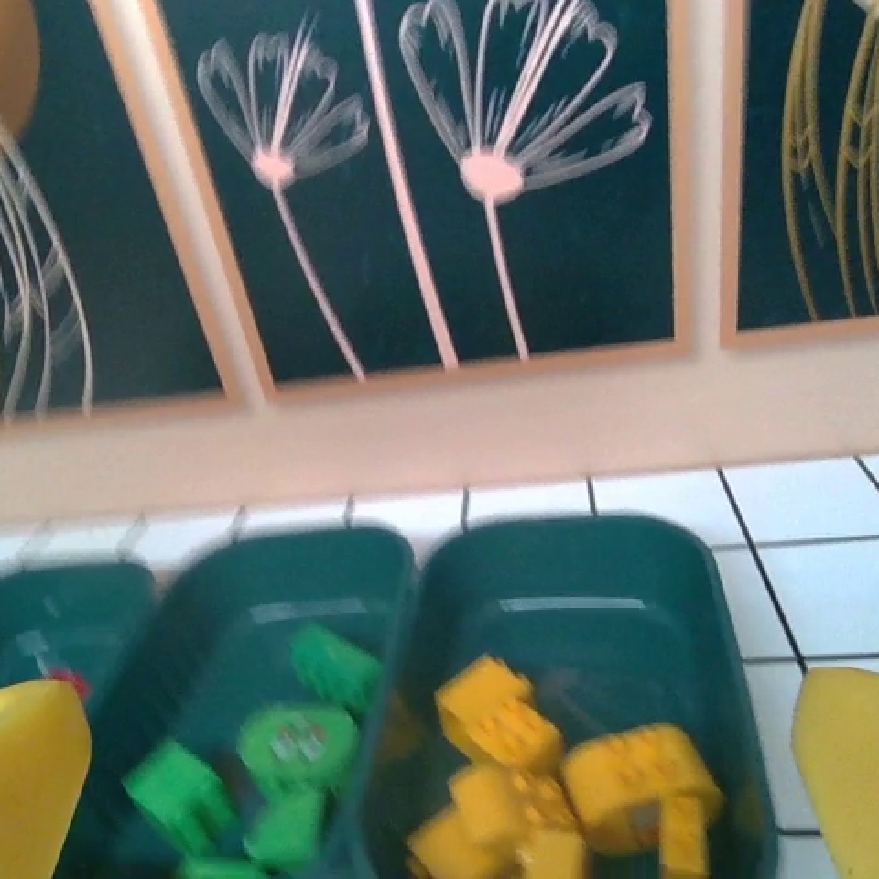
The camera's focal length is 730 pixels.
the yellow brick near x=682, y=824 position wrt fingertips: Right 104 mm / down 194 mm / forward 124 mm
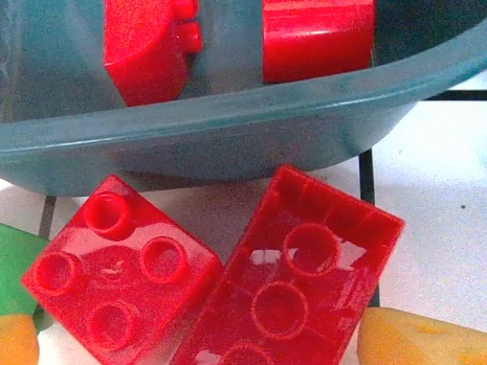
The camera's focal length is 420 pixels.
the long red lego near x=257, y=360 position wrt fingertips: Right 13 mm / down 1 mm / back 6 mm
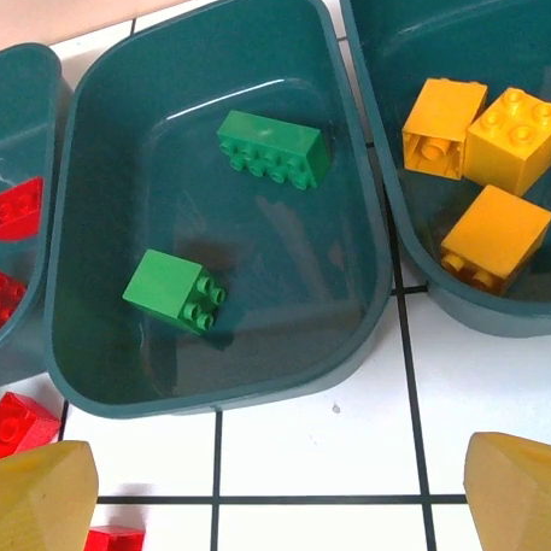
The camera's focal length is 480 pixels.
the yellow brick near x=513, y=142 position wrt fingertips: Right 111 mm / up 35 mm / forward 157 mm
